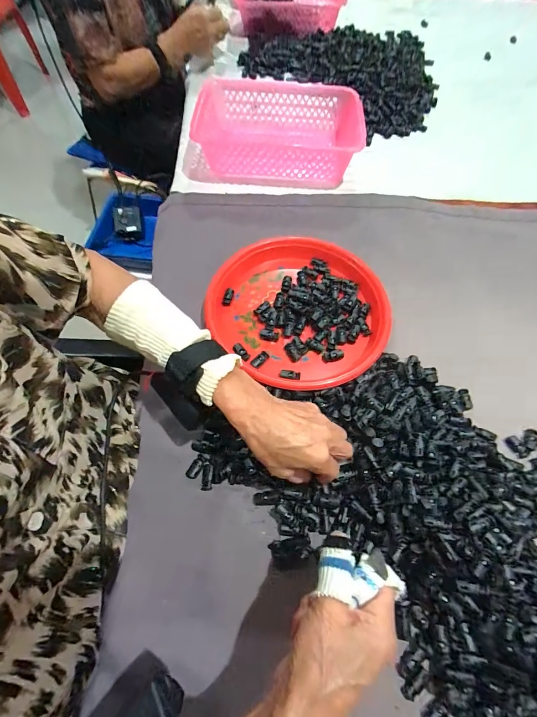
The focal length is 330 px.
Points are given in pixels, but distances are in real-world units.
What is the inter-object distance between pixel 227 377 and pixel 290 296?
0.734 ft

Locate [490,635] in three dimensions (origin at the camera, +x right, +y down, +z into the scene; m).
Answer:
(0.201, 0.251, 0.297)

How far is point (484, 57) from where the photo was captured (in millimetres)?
893

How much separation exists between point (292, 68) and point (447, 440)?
3.194 feet

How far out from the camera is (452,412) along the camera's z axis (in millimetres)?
411

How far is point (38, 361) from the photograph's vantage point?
10.86 inches

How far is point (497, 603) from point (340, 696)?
0.646 ft

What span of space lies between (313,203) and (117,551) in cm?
59.7

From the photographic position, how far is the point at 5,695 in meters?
0.21

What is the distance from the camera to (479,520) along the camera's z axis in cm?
33.0

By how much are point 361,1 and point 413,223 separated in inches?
40.41

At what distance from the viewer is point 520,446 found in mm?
399

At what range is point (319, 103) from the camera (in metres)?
0.68

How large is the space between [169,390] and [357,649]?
257 mm

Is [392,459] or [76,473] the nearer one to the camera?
[76,473]

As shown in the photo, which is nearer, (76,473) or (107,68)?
(76,473)

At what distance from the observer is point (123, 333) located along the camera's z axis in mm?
312

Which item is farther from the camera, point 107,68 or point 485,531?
point 107,68

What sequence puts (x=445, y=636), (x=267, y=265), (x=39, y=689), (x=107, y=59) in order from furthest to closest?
(x=107, y=59), (x=267, y=265), (x=445, y=636), (x=39, y=689)

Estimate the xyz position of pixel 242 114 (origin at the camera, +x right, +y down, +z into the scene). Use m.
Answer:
(-0.056, -0.516, 0.693)

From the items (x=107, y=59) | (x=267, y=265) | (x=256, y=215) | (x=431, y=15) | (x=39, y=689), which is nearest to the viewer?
(x=39, y=689)

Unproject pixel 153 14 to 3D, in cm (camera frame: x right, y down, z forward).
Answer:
(-28.0, -83.9, 79.9)

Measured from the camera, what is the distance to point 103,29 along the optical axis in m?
0.71
